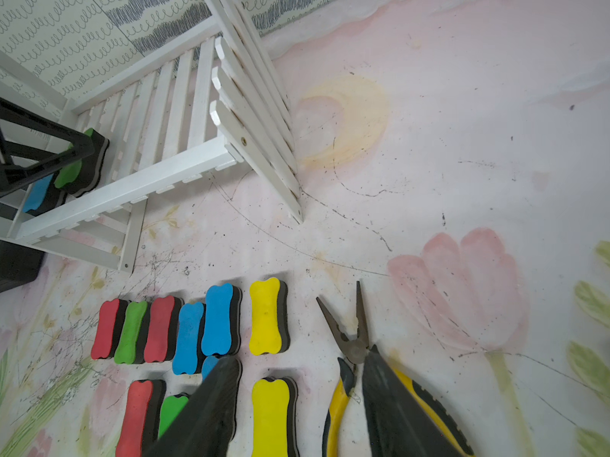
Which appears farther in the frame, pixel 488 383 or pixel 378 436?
pixel 488 383

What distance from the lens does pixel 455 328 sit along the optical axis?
8.83 inches

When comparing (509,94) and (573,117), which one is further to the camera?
(509,94)

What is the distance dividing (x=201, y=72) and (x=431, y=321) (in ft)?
1.078

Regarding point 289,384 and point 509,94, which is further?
point 509,94

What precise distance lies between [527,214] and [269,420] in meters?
0.288

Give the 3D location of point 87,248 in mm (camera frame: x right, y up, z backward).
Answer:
(-297, -25, -337)

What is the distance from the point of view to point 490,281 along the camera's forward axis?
22.8cm

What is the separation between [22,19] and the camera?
484 millimetres

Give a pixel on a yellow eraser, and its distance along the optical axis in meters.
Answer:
(271, 415), 0.231 meters

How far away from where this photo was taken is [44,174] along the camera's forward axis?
192 millimetres

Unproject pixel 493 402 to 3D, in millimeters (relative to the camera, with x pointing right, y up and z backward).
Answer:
(141, -122, -200)

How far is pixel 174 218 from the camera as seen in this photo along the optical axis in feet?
1.321

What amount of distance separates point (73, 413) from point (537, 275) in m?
0.552

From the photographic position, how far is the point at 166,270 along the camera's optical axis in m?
0.369

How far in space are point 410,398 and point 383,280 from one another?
0.634 ft

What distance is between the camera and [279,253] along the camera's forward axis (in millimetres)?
312

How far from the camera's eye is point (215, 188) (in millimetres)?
394
